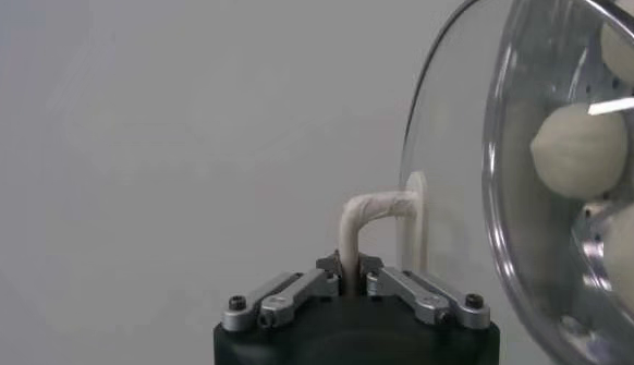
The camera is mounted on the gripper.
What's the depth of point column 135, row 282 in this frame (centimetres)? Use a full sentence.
From where the picture was taken, point column 135, row 282 is about 56.7cm away.
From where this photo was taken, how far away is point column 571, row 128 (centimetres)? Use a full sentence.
The camera is separated from point column 571, row 128 by 26.2cm.
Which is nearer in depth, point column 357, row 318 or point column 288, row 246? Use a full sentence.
The nearer to the camera, of point column 357, row 318 and point column 288, row 246, is point column 357, row 318.
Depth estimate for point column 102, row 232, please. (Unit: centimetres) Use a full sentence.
Point column 102, row 232 sits 56.6cm from the camera.
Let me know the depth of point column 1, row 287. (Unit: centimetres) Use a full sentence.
From the viewpoint of this photo, point column 1, row 287 is 57.3cm away.
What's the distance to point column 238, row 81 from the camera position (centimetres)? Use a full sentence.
Relative to the camera, point column 238, row 81 sits at a depth of 54.8cm.
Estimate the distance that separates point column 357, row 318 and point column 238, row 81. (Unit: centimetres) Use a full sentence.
Between point column 357, row 318 and point column 238, row 81, the distance is 46.8cm.
